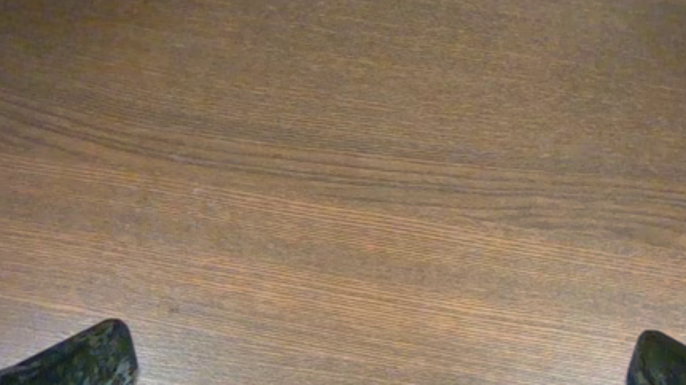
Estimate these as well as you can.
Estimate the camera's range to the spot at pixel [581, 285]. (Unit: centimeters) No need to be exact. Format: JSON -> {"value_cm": 33}
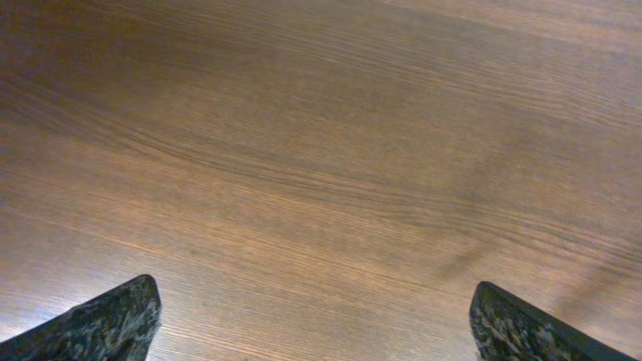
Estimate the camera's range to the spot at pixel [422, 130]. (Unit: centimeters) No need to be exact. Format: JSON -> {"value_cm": 39}
